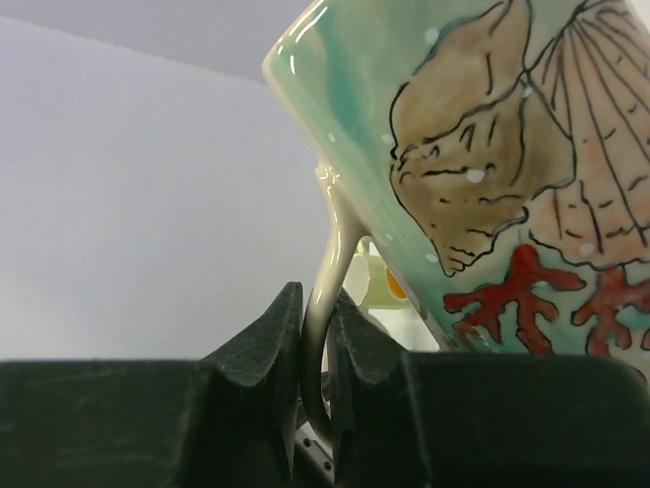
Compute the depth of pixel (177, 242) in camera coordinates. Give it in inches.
I'd say 27.0 inches.
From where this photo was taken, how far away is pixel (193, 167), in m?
Depth: 0.721 meters.
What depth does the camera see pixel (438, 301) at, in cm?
It's about 11.0 centimeters away.
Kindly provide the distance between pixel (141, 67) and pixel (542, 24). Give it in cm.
Just about 77.8 centimeters.
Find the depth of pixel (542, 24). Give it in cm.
About 8.4 centimeters from the camera.
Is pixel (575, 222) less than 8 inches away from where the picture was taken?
yes
